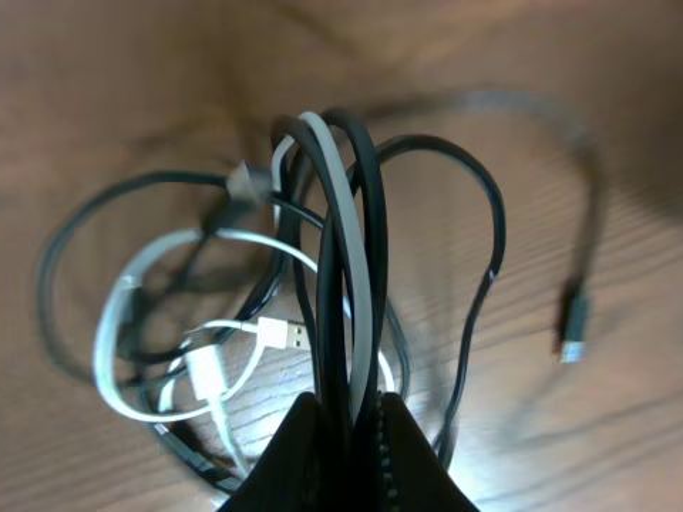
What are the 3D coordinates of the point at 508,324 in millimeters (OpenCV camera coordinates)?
(99, 41, 271)

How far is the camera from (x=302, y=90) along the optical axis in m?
0.26

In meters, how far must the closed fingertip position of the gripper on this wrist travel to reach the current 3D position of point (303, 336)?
0.16

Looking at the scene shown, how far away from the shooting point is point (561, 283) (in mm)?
274

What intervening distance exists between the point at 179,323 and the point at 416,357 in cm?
13.3

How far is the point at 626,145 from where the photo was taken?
0.28 m

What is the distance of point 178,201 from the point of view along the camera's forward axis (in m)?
0.25

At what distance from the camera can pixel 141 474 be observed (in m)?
0.25

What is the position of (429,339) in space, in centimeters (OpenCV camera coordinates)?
(5.1, 4.8, 26.6)

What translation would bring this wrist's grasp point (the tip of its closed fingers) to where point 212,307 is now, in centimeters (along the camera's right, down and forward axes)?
(-7.1, -0.6, 15.8)

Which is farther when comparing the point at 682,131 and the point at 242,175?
the point at 682,131

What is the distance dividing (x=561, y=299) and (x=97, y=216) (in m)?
0.27

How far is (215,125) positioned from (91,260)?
0.321ft

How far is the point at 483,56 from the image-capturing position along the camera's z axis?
0.878ft

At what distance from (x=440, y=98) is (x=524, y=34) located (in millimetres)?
65

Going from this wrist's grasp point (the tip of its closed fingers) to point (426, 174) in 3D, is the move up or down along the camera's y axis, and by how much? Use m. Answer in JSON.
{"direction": "up", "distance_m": 0.081}

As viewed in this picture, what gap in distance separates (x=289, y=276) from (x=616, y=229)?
0.20 m

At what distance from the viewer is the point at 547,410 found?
274 mm

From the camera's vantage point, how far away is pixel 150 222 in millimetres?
250

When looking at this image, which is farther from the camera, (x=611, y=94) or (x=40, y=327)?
(x=611, y=94)

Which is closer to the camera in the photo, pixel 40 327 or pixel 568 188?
pixel 40 327

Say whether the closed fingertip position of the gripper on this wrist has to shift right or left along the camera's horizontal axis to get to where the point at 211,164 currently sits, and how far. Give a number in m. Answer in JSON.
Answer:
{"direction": "left", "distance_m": 0.072}

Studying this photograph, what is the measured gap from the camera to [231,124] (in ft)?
0.83

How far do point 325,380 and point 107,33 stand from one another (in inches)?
9.67

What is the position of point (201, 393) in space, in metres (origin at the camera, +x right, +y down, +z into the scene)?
(-0.076, 0.074, 0.251)
